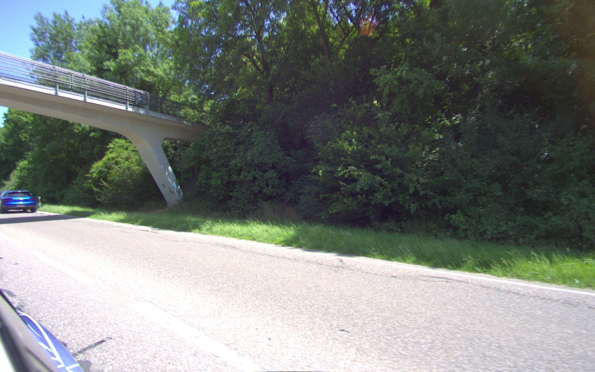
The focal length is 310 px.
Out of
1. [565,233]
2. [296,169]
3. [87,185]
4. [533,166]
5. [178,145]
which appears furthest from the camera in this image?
[87,185]

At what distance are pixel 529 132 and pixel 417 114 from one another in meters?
3.39

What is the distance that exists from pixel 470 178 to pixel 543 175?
5.51ft

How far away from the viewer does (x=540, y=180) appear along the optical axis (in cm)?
810

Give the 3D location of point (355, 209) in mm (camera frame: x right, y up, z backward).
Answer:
(2043, -765, -10070)

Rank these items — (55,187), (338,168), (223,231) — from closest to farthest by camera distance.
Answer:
1. (223,231)
2. (338,168)
3. (55,187)

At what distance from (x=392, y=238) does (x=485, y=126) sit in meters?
4.91

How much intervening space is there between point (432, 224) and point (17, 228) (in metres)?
16.7

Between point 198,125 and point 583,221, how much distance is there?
775 inches

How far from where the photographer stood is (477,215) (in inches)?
350

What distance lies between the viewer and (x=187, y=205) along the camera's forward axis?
63.2 feet

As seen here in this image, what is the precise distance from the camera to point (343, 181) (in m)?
11.3

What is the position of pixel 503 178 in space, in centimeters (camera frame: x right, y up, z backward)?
(607, 18, -892)

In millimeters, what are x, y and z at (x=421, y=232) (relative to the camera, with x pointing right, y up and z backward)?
(3994, -1432, -9615)

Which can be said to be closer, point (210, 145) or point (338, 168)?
point (338, 168)

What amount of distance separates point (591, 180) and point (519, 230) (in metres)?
2.28

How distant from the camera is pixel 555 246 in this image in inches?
292

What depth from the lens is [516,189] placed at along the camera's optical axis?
883cm

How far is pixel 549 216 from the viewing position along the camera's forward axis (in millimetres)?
7584

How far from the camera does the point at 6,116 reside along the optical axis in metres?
58.9

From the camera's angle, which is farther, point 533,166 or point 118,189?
point 118,189

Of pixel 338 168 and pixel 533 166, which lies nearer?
pixel 533 166

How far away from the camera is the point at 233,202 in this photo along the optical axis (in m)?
15.8
